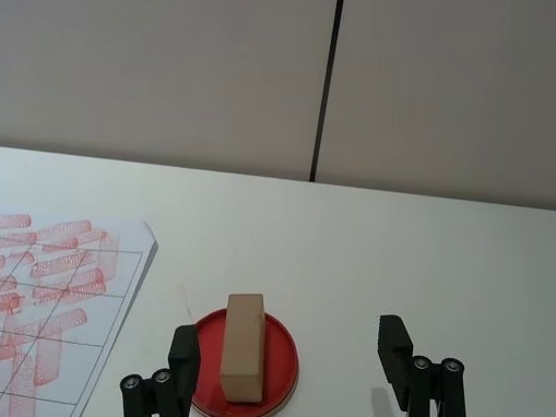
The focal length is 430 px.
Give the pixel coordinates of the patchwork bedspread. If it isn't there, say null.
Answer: null
